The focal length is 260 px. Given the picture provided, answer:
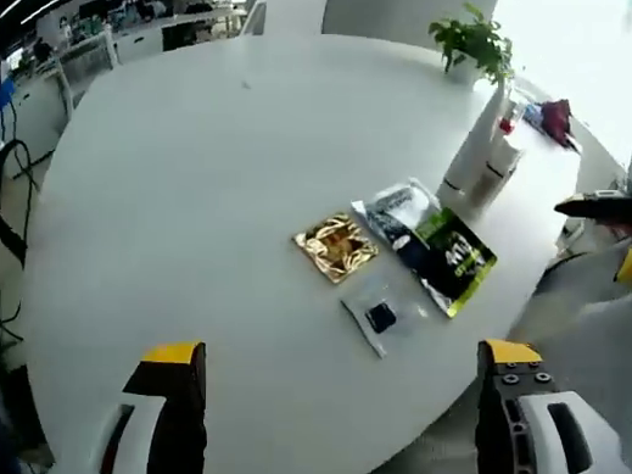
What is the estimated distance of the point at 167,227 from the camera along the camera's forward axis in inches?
9.48

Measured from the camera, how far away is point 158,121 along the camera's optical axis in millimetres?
359

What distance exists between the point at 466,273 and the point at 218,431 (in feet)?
0.924

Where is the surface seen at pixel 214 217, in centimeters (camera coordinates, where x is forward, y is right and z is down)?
(25.6, -10.6, -2.0)

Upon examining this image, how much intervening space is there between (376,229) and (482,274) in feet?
0.448

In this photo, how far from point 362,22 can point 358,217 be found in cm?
330.9

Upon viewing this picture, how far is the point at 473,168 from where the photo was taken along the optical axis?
252 millimetres

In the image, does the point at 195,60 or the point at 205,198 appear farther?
the point at 195,60

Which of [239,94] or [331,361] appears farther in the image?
[239,94]

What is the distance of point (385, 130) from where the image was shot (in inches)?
15.77

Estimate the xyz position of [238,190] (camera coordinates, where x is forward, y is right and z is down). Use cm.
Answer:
(28.1, -8.9, -5.2)

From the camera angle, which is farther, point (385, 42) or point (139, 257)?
point (385, 42)

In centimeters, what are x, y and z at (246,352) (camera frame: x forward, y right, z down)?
(18.4, -5.6, 9.0)

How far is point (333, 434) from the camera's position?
0.152m

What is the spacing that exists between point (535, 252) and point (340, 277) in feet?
1.009

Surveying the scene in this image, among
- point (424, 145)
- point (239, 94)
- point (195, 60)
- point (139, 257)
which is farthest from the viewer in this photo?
point (195, 60)

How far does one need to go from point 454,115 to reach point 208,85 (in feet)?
1.909

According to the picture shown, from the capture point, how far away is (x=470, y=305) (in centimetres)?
22.6

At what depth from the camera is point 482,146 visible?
0.227m

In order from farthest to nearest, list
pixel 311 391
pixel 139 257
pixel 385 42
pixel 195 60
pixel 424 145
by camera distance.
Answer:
1. pixel 385 42
2. pixel 195 60
3. pixel 424 145
4. pixel 139 257
5. pixel 311 391

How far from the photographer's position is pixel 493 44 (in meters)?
0.586

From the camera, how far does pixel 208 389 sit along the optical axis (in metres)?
0.161

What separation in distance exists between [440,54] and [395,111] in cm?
135.4
